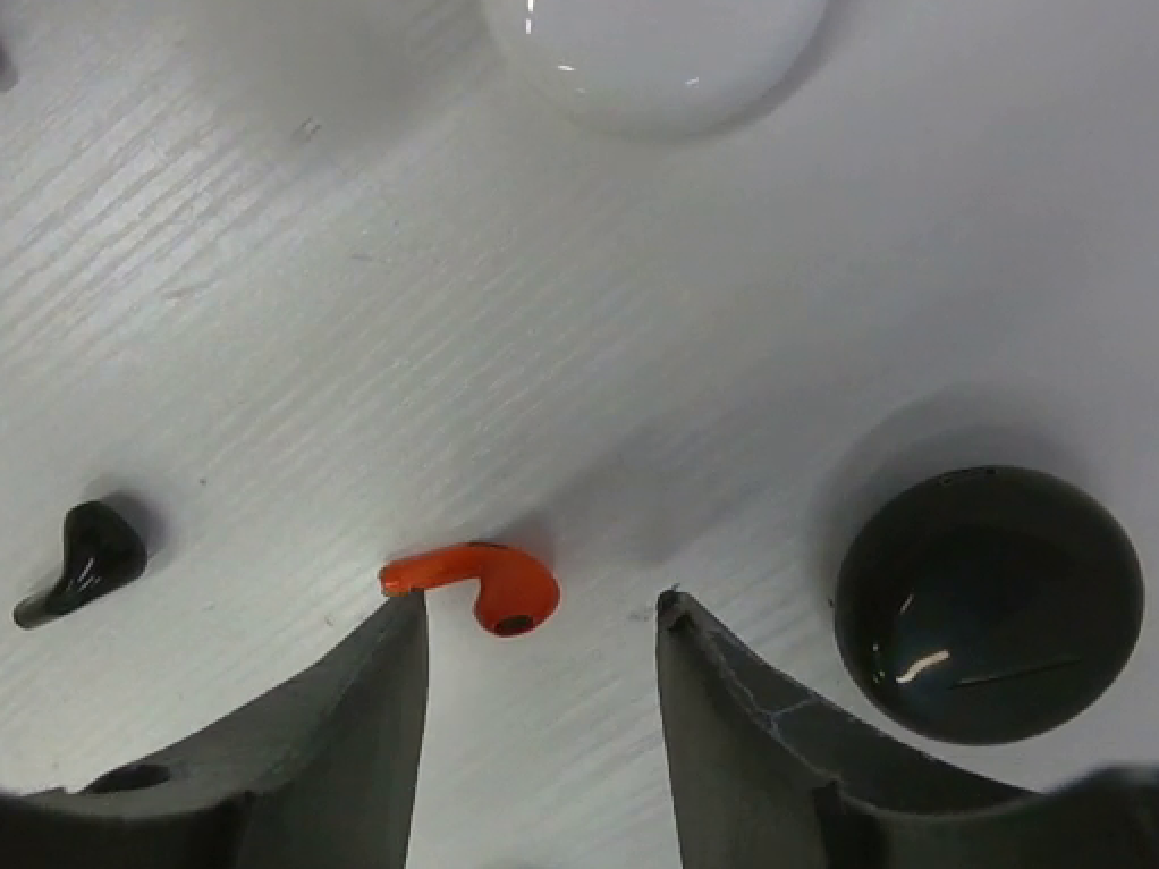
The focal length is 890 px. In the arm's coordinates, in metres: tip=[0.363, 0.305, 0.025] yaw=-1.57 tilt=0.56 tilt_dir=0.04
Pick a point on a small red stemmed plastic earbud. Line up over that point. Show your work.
Small red stemmed plastic earbud: pixel (518, 581)
Going straight down, the gripper lands at: (543, 586)
Error right in the picture: about -0.004 m
Error up in the picture: about 0.001 m
Picture right, in the arm's axes = (cos(yaw), sin(yaw)) = (cos(-1.57), sin(-1.57)) = (0.001, -1.000)
Picture up, in the arm's axes = (-sin(yaw), cos(yaw)) = (1.000, 0.001)
Move = error right * picture right + error up * picture up = -0.004 * (0.001, -1.000) + 0.001 * (1.000, 0.001) = (0.001, 0.004) m
New position = tip + move = (0.363, 0.305) + (0.001, 0.004) = (0.364, 0.309) m
Distance to move = sqrt(0.001^2 + 0.004^2) = 0.004 m
Lined up before the move (within 0.02 m)? 0.004 < 0.02, so yes
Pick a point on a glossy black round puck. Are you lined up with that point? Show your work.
Glossy black round puck: pixel (985, 604)
Going straight down, the gripper lands at: (543, 586)
Error right in the picture: about 0.071 m
Error up in the picture: about 0.005 m, ignoring height (the point only appears below the landing spot because of the viewpoint)
Picture right, in the arm's axes = (cos(yaw), sin(yaw)) = (cos(-1.57), sin(-1.57)) = (0.001, -1.000)
Picture up, in the arm's axes = (-sin(yaw), cos(yaw)) = (1.000, 0.001)
Move = error right * picture right + error up * picture up = 0.071 * (0.001, -1.000) + 0.005 * (1.000, 0.001) = (0.005, -0.071) m
New position = tip + move = (0.363, 0.305) + (0.005, -0.071) = (0.368, 0.234) m
Distance to move = sqrt(0.005^2 + (-0.071)^2) = 0.071 m
Lined up (within 0.02 m)? 0.071 >= 0.02, so no
